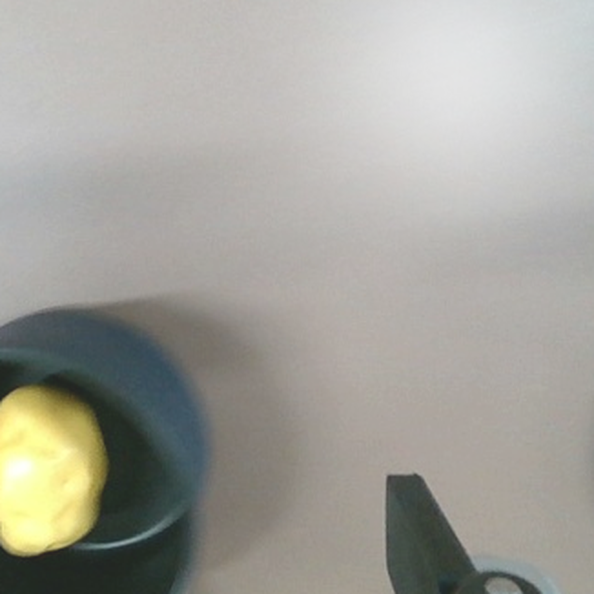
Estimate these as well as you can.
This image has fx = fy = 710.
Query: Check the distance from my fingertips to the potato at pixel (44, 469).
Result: 216 millimetres
